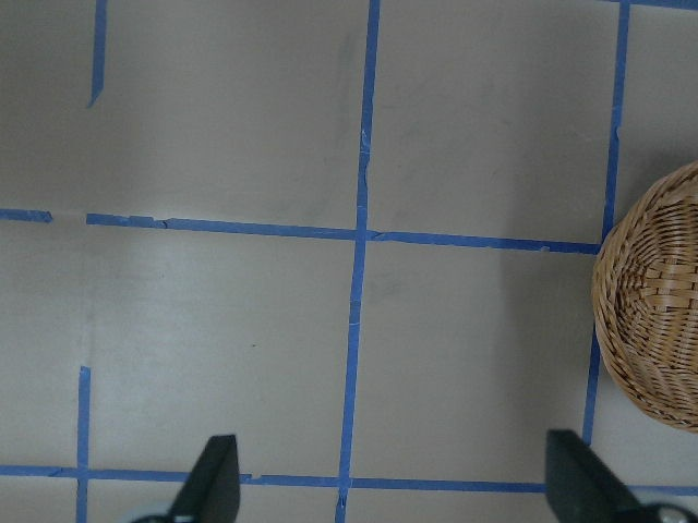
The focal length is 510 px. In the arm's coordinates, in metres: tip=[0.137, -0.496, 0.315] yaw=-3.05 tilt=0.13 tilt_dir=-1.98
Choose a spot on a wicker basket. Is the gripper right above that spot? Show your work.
Wicker basket: at (654, 295)
Going straight down, the gripper lands at: (345, 323)
Gap right in the image ≈ 0.293 m
Gap up in the image ≈ 0.017 m
Image right, in the arm's axes = (cos(yaw), sin(yaw)) = (cos(-3.05), sin(-3.05)) = (-0.996, -0.091)
Image up, in the arm's axes = (-sin(yaw), cos(yaw)) = (0.091, -0.996)
Move = gap right * image right + gap up * image up = 0.293 * (-0.996, -0.091) + 0.017 * (0.091, -0.996) = (-0.290, -0.044) m
Goal = tip + move = (0.137, -0.496) + (-0.290, -0.044) = (-0.153, -0.540) m
Length of the move = sqrt((-0.290)^2 + (-0.044)^2) = 0.293 m
Lined up (within 0.02 m)? 0.293 >= 0.02, so no
